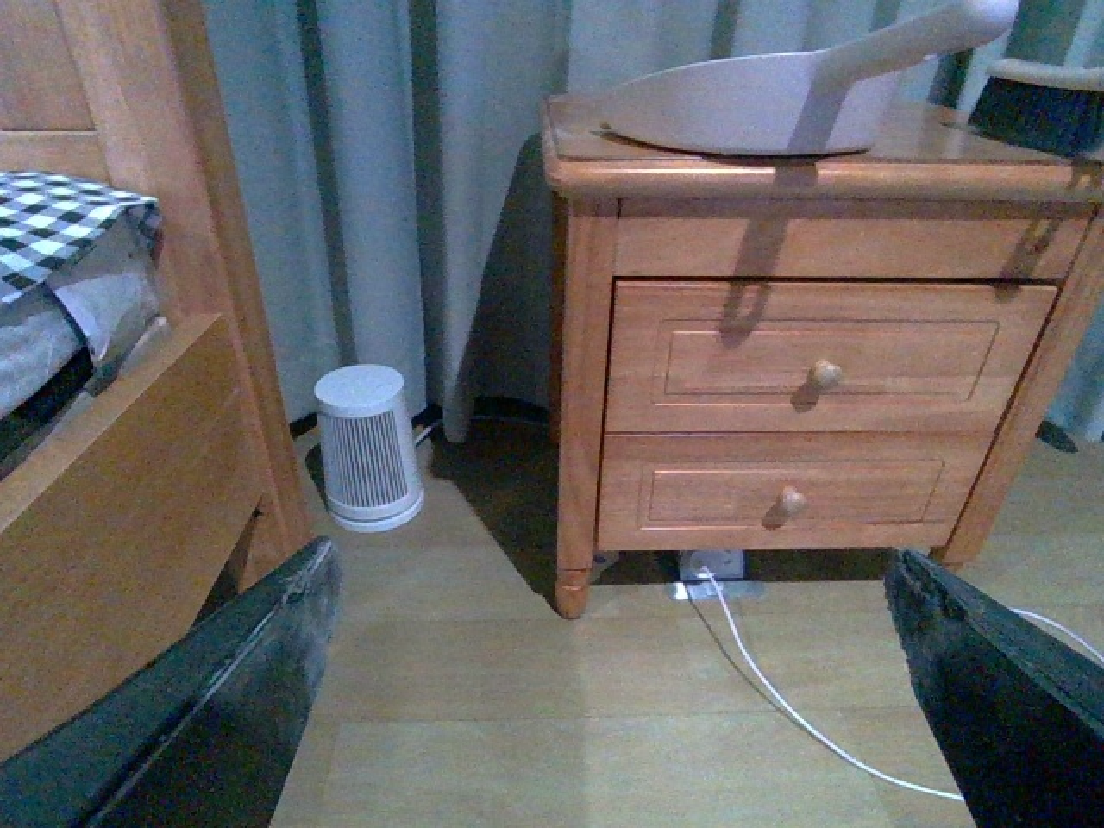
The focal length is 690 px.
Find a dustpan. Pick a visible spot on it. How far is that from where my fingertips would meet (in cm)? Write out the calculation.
Where the fingertips would meet: pixel (611, 567), depth: about 10.2 cm
Dustpan: pixel (758, 100), depth: about 47.9 cm
Forward = object depth - fingertip depth = 47.9 - 10.2 = 37.7 cm
Right of the fingertips: about 13.6 cm
Down from the fingertips: about -24.7 cm
Straight-line distance = sqrt(forward^2 + right^2 + down^2) = sqrt(37.7^2 + 13.6^2 + (-24.7)^2) = 47.1 cm
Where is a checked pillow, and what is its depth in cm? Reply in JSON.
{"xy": [61, 216], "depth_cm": 40.6}
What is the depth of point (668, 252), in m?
0.54
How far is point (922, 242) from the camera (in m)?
0.55
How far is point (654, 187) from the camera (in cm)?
50.1
